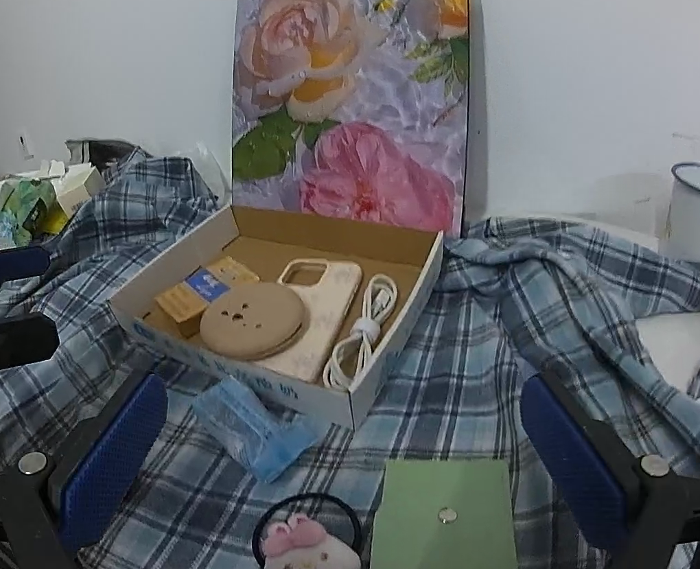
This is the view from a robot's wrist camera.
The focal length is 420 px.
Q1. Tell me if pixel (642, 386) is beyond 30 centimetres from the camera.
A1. no

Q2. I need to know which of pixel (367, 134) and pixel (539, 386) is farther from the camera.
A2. pixel (367, 134)

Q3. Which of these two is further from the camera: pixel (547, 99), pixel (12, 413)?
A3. pixel (547, 99)

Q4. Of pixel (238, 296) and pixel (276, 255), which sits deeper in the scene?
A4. pixel (276, 255)

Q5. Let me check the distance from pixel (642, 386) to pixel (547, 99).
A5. 33.7 centimetres

